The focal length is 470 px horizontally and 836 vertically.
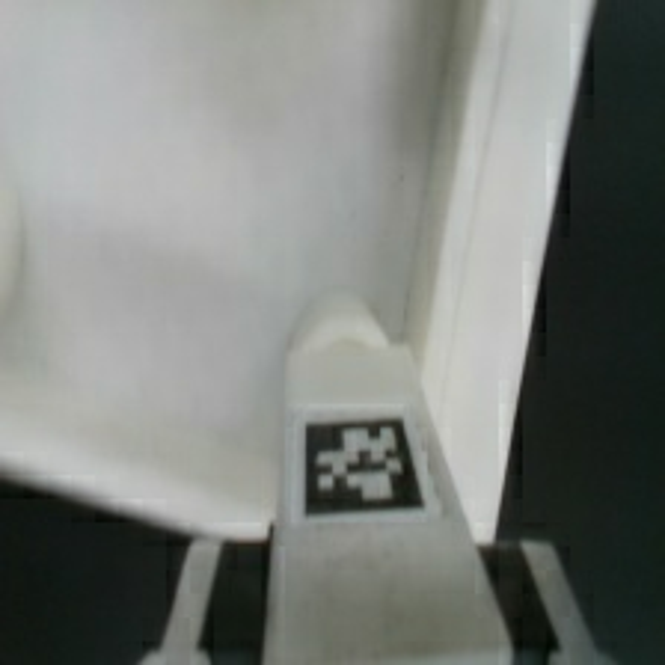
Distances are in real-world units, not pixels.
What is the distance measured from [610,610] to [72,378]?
189mm

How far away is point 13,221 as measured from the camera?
0.452 ft

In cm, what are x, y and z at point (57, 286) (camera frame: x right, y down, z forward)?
(-8.4, -0.7, 14.2)

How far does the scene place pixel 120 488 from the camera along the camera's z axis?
0.128m

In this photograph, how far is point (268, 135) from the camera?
14.2 cm

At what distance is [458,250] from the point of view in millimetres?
124

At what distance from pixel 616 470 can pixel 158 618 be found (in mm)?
161

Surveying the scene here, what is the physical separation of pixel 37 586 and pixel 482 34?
0.168 metres

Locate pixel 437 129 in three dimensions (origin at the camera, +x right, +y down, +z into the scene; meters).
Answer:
(0.031, -0.035, 0.145)

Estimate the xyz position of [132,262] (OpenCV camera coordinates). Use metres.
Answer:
(-0.062, -0.011, 0.143)

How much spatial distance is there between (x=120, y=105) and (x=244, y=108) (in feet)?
0.118

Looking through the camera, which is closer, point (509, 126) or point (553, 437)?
point (509, 126)

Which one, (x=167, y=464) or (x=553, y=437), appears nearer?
(x=167, y=464)

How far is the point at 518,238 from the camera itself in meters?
0.125

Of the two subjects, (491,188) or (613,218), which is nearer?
(491,188)

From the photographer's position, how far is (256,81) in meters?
0.140

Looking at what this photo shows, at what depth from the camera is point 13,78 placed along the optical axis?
0.441 ft

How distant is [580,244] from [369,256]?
70 millimetres

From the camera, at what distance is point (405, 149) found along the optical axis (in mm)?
145

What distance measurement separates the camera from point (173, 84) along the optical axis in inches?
5.43

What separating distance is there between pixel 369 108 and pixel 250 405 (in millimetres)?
65
